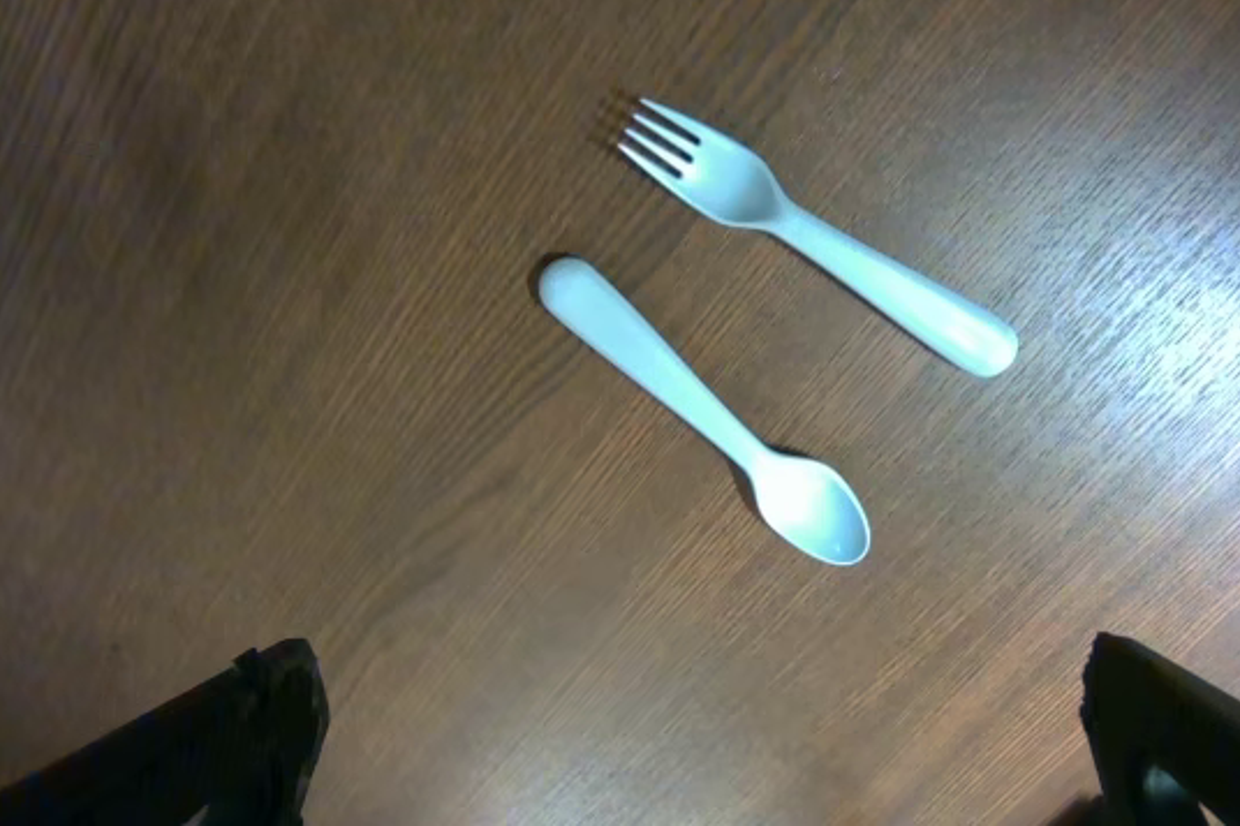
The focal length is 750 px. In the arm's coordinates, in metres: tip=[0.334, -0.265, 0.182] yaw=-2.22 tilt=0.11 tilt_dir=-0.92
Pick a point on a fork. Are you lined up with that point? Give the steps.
Fork: at (704, 165)
Spot straight below the gripper: (673, 335)
Gap right in the image ~ 0.010 m
Gap up in the image ~ 0.059 m
Image right, in the arm's axes = (cos(yaw), sin(yaw)) = (cos(-2.22), sin(-2.22)) = (-0.605, -0.797)
Image up, in the arm's axes = (-sin(yaw), cos(yaw)) = (0.797, -0.605)
Move = gap right * image right + gap up * image up = 0.010 * (-0.605, -0.797) + 0.059 * (0.797, -0.605) = (0.041, -0.044) m
New position = tip + move = (0.334, -0.265) + (0.041, -0.044) = (0.375, -0.309) m
Distance to move = sqrt(0.041**2 + (-0.044)**2) = 0.060 m
Lined up (within 0.02 m)? 0.060 >= 0.02, so no
